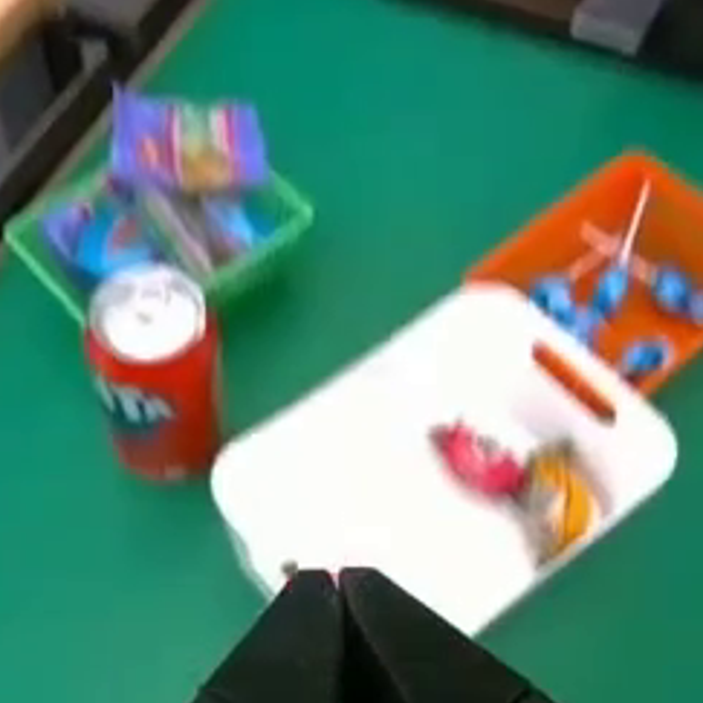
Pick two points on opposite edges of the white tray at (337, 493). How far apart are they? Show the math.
Physical size ≈ 15.1 cm
Opposite edges: (362, 357), (523, 594)
Size in pixels = √((523 - 362)² + (594 - 357)²) = 287 px
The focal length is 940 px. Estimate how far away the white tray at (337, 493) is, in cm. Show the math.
Depth = focal length × physical size / size in pixels = 940 × 15.1 / 287 = 49.5 cm
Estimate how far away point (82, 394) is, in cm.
56.5
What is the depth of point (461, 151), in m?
0.65
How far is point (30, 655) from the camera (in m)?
0.49
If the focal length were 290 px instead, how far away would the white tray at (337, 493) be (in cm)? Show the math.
Depth = focal length × physical size / size in pixels = 290 × 15.1 / 287 = 15.3 cm
